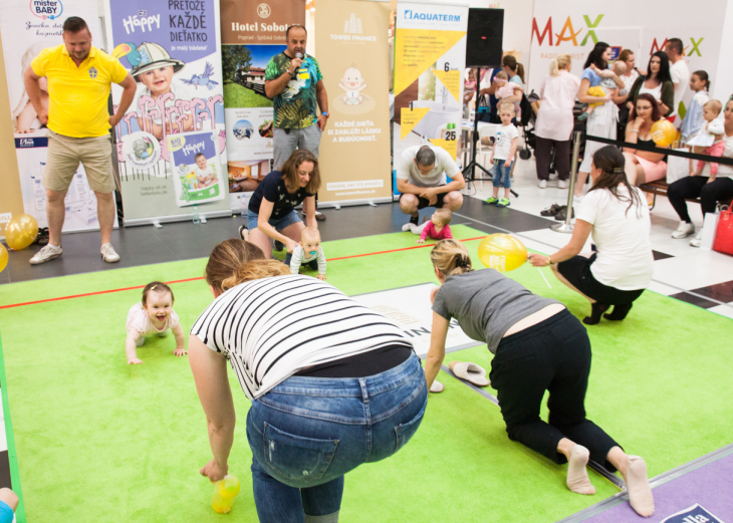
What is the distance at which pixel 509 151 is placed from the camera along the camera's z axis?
713 centimetres

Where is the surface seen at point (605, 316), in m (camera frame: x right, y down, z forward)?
(1.62, 0.37, 4.10)

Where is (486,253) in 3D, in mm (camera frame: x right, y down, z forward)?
(825, -55, 4160)

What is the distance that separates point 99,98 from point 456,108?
421cm

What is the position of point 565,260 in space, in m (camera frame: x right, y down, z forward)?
(1.33, -0.01, 4.03)

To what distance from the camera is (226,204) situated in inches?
266

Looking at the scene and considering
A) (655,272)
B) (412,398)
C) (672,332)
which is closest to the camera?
(412,398)

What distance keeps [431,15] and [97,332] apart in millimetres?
5266

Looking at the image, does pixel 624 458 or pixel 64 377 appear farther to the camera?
pixel 64 377

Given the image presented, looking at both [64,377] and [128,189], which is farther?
[128,189]

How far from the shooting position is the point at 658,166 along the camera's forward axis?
6.58 metres

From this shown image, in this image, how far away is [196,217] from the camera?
6547 millimetres

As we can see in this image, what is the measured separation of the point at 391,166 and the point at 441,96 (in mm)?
1043

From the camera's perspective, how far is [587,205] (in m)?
3.73

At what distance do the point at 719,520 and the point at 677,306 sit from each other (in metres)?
2.35

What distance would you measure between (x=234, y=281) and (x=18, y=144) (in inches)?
195

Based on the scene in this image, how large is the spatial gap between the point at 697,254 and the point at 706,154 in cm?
107

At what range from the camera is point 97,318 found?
13.3 feet

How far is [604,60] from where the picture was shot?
7812 millimetres

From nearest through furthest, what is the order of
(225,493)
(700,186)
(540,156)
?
(225,493)
(700,186)
(540,156)

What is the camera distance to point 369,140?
7188 mm

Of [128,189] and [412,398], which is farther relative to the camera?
[128,189]

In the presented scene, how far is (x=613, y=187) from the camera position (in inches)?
146
